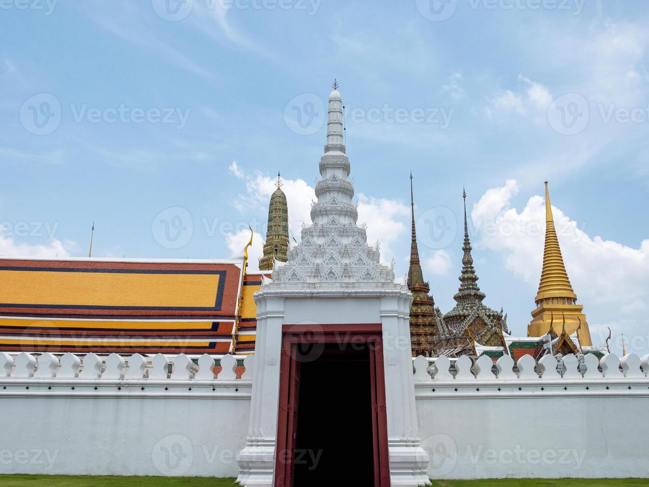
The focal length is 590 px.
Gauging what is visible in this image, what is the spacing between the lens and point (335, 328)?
1051cm

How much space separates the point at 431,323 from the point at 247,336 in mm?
24878

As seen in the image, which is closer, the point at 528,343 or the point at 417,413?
the point at 417,413

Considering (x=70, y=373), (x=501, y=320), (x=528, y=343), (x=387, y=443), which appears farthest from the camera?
(x=501, y=320)

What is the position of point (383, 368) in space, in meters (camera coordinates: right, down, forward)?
(1.03, 2.18, 10.29)

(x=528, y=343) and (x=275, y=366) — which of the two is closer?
(x=275, y=366)

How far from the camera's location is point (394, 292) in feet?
34.4

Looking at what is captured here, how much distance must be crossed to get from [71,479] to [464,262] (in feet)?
131

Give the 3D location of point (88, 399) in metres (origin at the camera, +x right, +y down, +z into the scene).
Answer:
(-4.59, 3.04, 11.59)

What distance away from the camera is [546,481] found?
10.4m

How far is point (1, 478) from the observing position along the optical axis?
423 inches

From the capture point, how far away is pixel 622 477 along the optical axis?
10761 mm

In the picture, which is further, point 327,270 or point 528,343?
point 528,343

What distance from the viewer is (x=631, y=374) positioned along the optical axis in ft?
37.0

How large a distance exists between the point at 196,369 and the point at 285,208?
40.2 meters

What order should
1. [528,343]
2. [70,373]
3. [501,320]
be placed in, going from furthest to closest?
[501,320]
[528,343]
[70,373]

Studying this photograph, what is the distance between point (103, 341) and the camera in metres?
17.5

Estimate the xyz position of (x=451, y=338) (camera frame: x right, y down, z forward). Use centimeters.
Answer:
(850, 639, 3943)

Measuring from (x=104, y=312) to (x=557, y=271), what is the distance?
2517 cm

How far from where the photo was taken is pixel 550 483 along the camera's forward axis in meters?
10.2

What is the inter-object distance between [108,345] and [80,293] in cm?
251

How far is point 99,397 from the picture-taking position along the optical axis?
11593mm

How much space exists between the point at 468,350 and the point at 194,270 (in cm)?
1375
